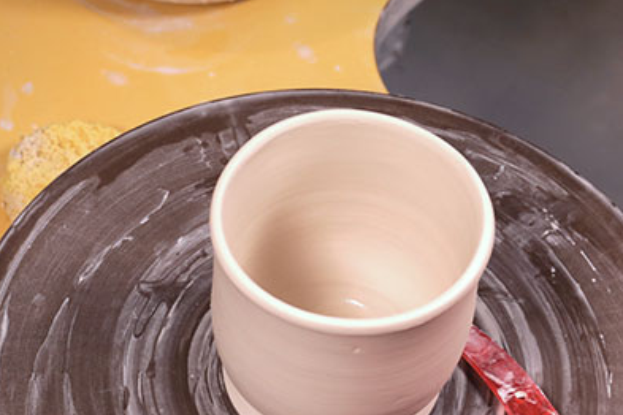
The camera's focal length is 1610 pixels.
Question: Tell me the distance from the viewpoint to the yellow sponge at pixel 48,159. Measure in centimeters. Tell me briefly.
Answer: About 75.1cm from the camera.

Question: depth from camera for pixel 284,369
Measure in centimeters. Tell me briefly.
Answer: Looks like 57.3cm.

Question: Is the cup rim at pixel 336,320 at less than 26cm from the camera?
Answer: No.

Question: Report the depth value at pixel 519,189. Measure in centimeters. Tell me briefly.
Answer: It's about 69.5cm away.

